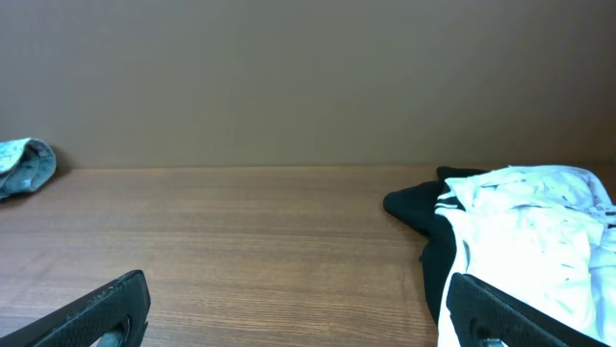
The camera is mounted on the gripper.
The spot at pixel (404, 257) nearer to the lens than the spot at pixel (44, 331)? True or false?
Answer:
False.
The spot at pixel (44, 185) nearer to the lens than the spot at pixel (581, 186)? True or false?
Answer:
False.
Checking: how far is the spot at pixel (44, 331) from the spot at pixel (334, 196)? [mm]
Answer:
Roughly 470mm.
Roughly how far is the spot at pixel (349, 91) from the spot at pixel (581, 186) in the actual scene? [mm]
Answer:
Roughly 380mm.
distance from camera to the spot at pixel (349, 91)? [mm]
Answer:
Roughly 558mm.
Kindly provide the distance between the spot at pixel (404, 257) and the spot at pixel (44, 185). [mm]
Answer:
Roughly 704mm.
